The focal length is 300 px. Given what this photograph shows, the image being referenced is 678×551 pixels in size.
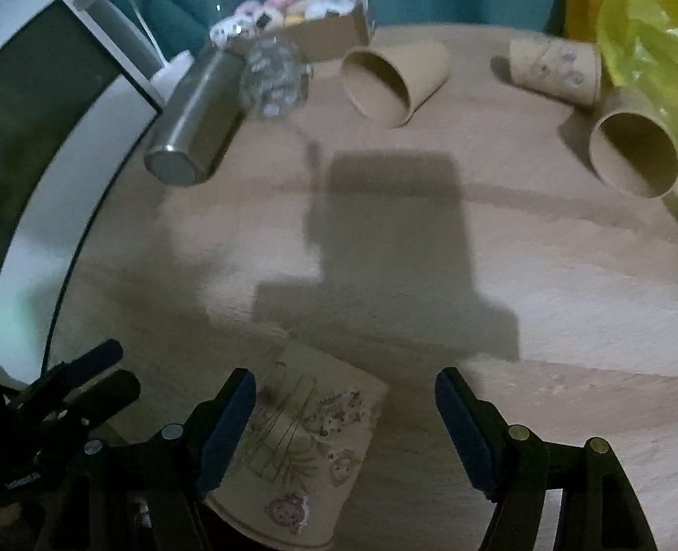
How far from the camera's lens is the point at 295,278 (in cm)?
20.0

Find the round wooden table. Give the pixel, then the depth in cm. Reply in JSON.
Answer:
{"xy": [546, 313], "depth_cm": 13.9}

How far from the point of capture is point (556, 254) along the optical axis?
0.148 m

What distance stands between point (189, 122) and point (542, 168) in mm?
296

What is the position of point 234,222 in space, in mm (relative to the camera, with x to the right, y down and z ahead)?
(-87, -45, 240)

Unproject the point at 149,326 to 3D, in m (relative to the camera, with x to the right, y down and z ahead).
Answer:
(-0.173, 0.044, 0.234)

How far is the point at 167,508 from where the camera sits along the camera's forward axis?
42mm

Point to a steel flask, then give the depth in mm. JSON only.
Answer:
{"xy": [197, 122], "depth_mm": 235}

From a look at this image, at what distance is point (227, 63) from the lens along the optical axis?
254 mm

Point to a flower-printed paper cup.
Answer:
(308, 453)

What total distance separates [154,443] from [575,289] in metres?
0.206

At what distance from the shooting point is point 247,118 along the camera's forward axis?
301 mm

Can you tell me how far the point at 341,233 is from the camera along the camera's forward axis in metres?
0.202

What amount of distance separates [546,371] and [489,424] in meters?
0.086

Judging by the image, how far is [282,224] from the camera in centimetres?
22.2

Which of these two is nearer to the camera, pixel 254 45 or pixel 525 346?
pixel 525 346

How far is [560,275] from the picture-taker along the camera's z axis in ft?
0.468

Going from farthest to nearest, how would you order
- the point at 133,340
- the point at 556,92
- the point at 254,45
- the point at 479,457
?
the point at 254,45
the point at 133,340
the point at 556,92
the point at 479,457

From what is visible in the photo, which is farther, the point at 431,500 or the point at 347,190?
the point at 347,190

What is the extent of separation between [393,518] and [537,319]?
0.445 ft
